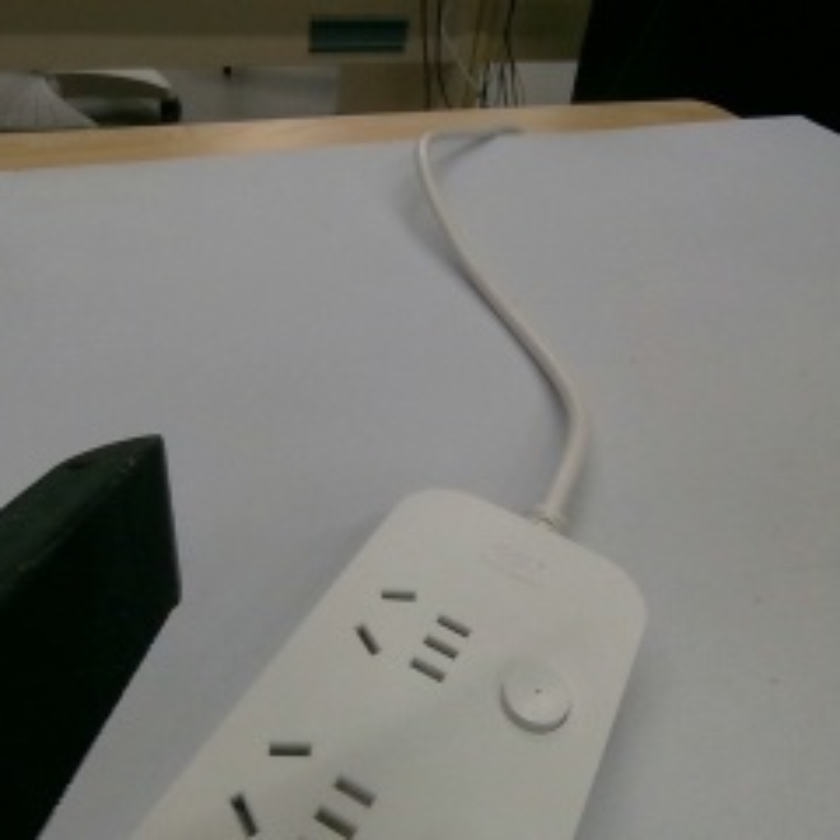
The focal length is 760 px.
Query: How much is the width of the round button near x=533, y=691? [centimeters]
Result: Roughly 1.4 centimeters.
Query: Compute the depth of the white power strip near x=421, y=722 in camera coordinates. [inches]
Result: Maybe 5.9 inches.
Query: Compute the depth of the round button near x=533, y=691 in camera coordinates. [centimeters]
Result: 15.6 centimeters from the camera.
